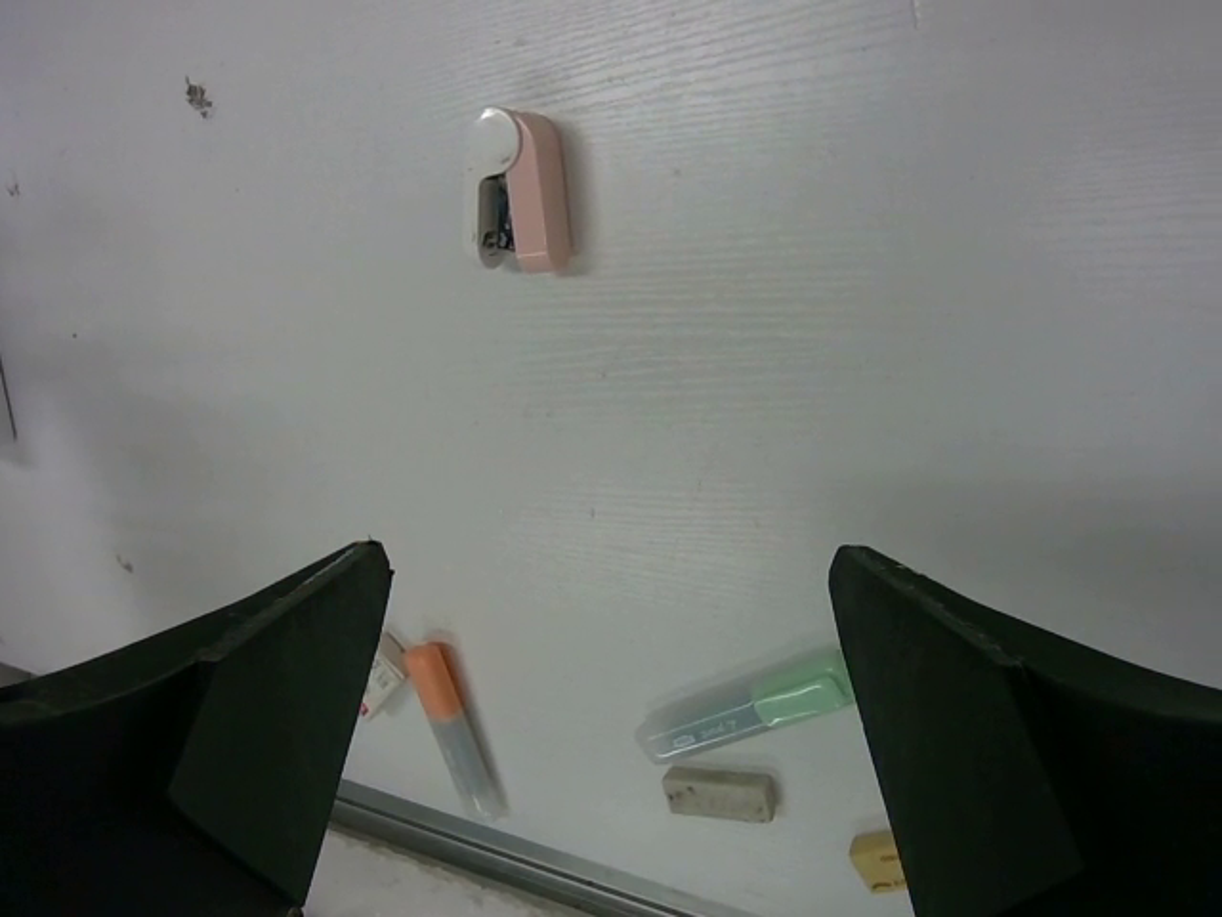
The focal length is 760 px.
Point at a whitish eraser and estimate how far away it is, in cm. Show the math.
Position in the image: (715, 793)
Endpoints: (664, 788), (776, 800)
Size in pixels = √((776 − 664)² + (800 − 788)²) = 113 px
True size ≈ 5.6 cm
Depth = focal length × true size / size in pixels = 760 × 5.6 / 113 = 37.7 cm
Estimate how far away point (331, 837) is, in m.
0.548
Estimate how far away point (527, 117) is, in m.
0.296
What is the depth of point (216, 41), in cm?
37.6
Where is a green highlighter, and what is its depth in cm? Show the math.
Position in the image: (795, 692)
Endpoints: (734, 680), (752, 735)
Size in pixels = √((752 − 734)² + (735 − 680)²) = 58 px
True size ≈ 2.5 cm
Depth = focal length × true size / size in pixels = 760 × 2.5 / 58 = 32.8 cm
